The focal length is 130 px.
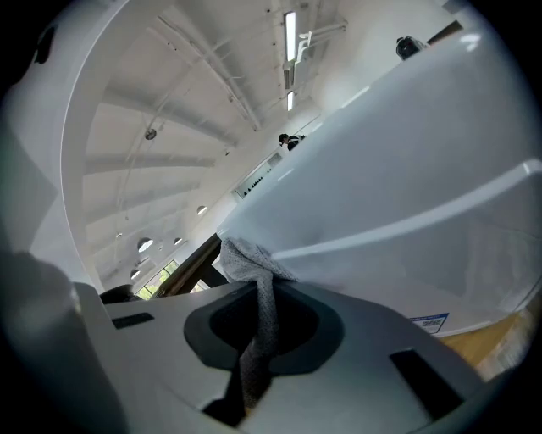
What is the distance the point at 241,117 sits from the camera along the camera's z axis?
374.1cm

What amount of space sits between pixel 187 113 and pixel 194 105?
24.5 cm

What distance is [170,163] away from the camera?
3.299 m

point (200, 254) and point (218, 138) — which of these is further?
point (218, 138)

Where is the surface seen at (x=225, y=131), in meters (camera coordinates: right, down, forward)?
(-1.582, -2.997, 3.949)

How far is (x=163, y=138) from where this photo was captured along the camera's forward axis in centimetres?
242.4

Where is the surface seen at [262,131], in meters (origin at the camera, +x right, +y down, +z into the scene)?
(-0.370, -3.842, 5.229)

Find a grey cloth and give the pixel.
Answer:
(247, 258)

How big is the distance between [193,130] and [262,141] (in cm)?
333.8

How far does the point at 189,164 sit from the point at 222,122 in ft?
6.352

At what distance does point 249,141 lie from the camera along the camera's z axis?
5.333m

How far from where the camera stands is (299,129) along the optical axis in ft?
16.090

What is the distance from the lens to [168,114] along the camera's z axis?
1.847 meters

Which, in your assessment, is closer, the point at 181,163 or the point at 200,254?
the point at 200,254

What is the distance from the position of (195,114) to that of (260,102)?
2.227 m

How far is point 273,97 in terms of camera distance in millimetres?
3561

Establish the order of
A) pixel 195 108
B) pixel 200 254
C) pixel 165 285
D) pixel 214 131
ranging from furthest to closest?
pixel 214 131
pixel 195 108
pixel 200 254
pixel 165 285

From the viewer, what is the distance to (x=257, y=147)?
5.426 metres
